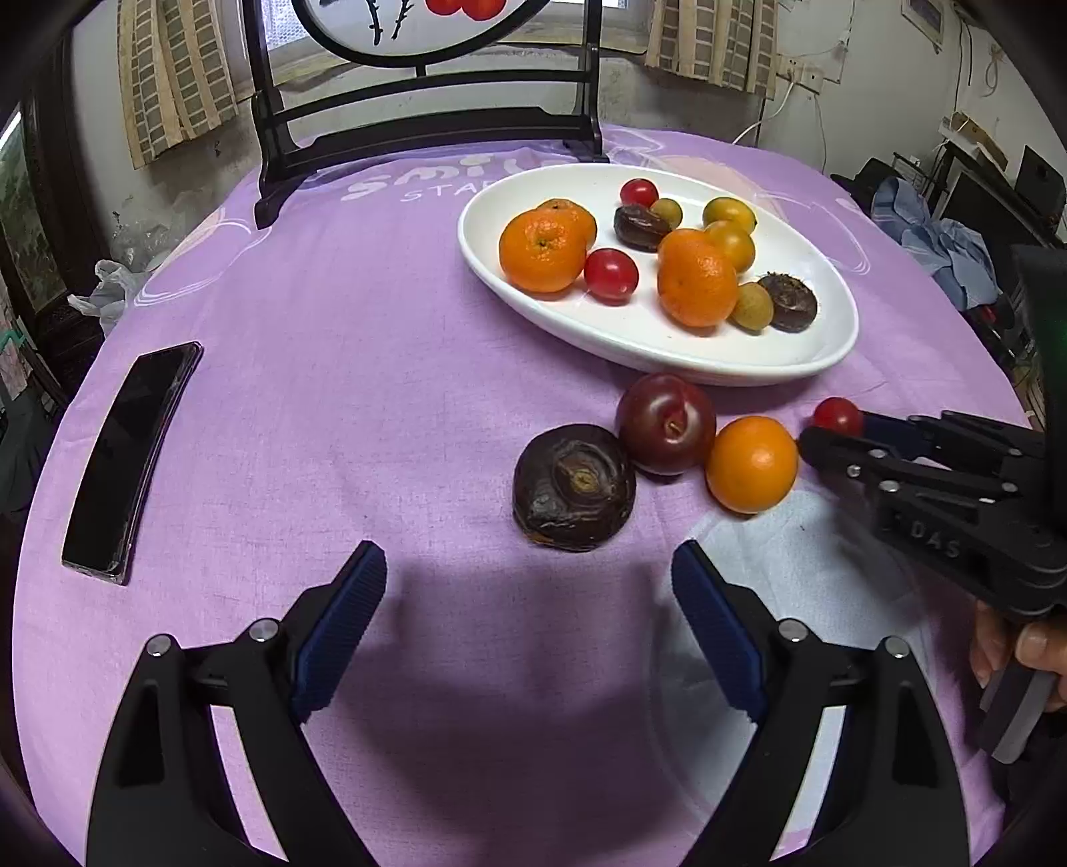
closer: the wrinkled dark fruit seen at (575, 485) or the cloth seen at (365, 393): wrinkled dark fruit
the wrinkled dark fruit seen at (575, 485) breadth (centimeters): 4
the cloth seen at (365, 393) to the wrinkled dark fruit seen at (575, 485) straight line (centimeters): 11
